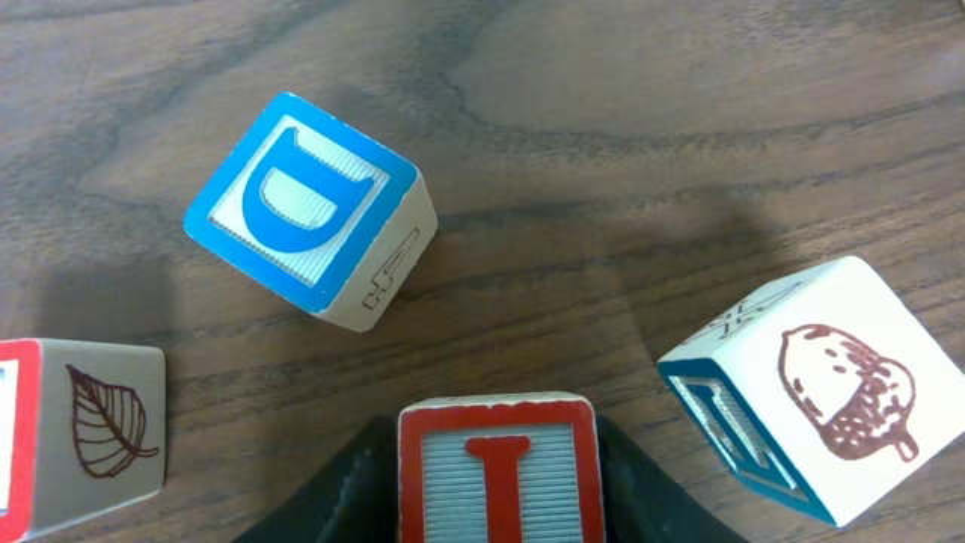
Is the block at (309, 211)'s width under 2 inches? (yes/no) Yes.
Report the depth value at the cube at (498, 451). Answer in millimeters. 72 millimeters.
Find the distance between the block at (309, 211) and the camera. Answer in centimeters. 7.9 centimeters.
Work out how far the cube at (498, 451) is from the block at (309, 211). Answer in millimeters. 47 millimeters.
